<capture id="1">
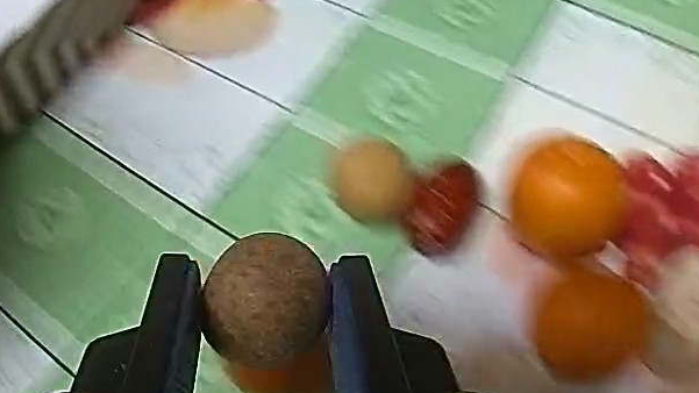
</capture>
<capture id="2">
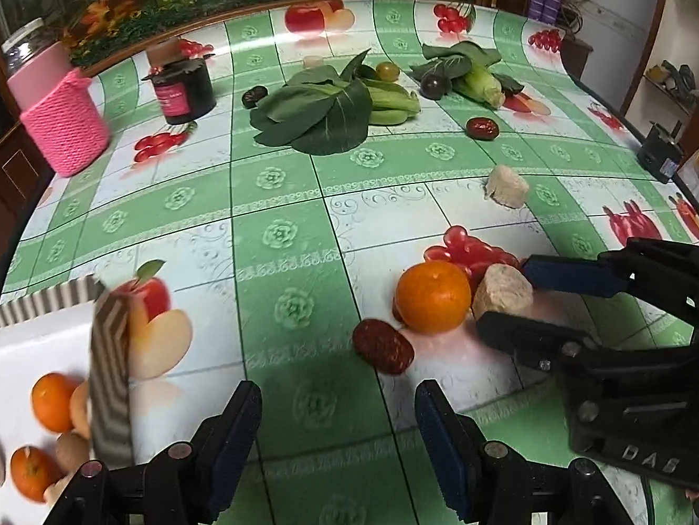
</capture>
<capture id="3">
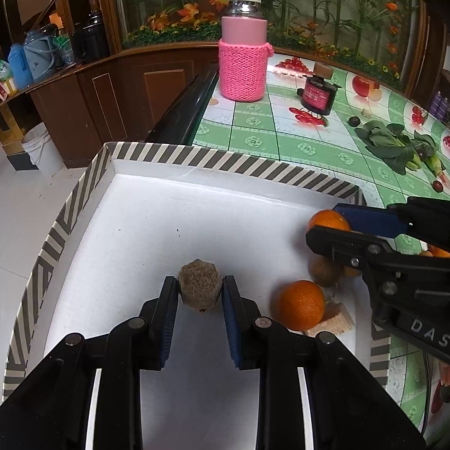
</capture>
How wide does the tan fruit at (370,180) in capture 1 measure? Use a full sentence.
Side to side, the width of the tan fruit at (370,180) in capture 1 is about 2.4 centimeters.
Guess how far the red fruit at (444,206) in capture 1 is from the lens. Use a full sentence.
The z-distance from the camera to the red fruit at (444,206) in capture 1 is 18.4 centimeters.
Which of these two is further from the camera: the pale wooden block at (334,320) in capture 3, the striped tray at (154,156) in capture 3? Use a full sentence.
For the pale wooden block at (334,320) in capture 3 versus the striped tray at (154,156) in capture 3, the deeper object is the striped tray.
